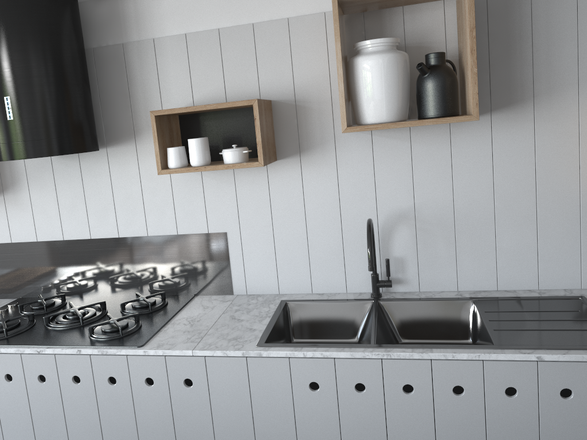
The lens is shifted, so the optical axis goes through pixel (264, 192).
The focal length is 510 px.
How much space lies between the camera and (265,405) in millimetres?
1761

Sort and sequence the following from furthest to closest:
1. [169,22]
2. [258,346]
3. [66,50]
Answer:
[169,22]
[66,50]
[258,346]

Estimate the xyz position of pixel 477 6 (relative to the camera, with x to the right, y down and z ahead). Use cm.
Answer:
(81, -71, 193)

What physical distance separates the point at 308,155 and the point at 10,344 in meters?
1.42

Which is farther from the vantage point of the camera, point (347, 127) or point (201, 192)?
point (201, 192)

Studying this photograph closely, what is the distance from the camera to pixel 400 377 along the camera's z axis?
163cm

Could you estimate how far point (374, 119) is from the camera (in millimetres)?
1844

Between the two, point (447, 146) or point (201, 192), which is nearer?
point (447, 146)

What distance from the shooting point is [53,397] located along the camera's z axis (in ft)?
6.46

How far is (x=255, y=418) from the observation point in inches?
70.0

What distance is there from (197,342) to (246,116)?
0.96 m

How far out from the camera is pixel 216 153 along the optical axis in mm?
2256

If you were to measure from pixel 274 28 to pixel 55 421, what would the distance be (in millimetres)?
1805

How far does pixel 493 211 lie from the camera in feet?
6.65

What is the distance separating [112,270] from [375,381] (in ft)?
4.59

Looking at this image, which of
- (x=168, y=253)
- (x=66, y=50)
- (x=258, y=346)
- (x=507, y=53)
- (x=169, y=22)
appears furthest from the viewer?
(x=168, y=253)

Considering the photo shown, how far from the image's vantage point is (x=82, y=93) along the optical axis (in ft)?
6.98

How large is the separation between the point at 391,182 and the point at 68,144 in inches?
52.7

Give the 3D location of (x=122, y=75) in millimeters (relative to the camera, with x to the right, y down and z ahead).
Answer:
(-646, -533, 2308)

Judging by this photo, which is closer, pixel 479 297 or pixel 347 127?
pixel 347 127

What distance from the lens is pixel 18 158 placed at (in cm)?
202

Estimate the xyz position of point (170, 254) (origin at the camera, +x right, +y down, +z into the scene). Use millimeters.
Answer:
(-441, 289, 2388)

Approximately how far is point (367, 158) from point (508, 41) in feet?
2.24
